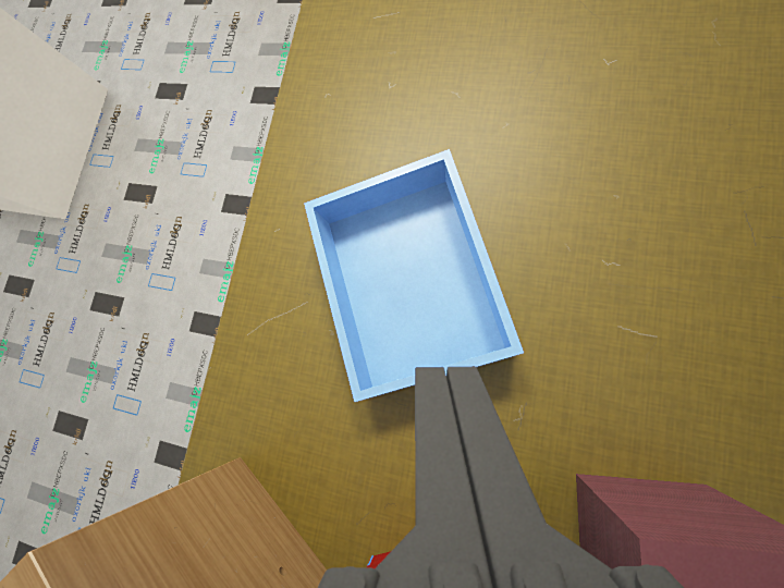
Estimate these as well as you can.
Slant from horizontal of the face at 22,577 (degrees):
0
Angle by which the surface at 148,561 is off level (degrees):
90
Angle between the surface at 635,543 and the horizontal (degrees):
89
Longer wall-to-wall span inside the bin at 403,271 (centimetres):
10.7
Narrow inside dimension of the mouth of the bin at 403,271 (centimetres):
7.9
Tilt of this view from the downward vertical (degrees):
15
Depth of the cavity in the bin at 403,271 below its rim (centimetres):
2.7
